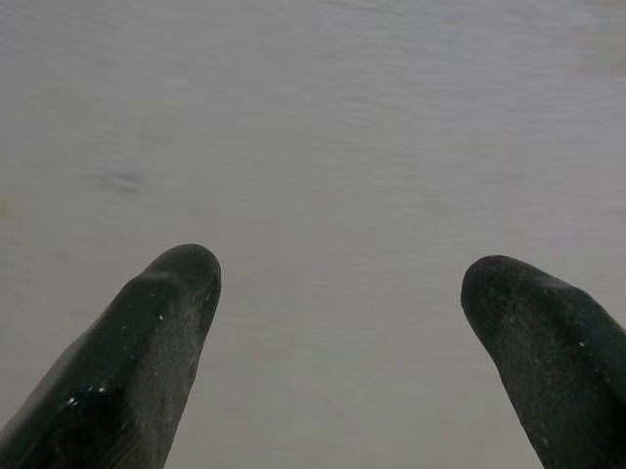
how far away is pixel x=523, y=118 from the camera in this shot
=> 20.1cm
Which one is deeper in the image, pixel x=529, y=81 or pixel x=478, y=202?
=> pixel x=478, y=202
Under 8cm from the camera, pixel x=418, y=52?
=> no
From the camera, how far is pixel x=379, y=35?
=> 17.4cm
